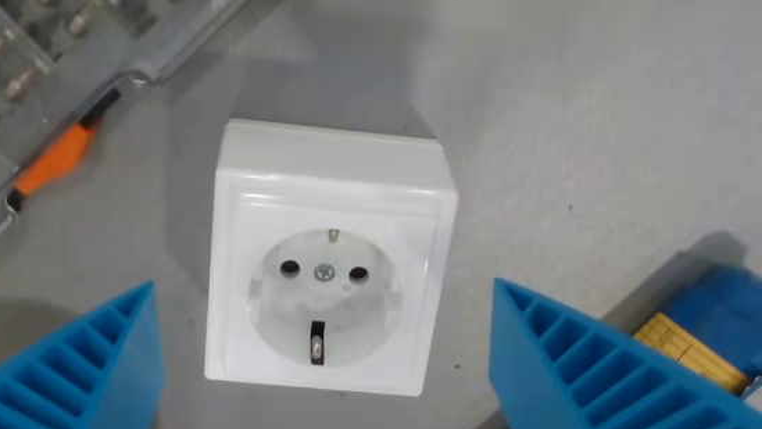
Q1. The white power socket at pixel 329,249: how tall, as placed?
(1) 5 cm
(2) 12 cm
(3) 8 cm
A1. 1

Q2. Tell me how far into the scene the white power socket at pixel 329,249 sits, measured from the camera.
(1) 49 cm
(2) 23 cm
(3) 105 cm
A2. 2

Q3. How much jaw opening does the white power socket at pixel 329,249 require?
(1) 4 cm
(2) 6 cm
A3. 2

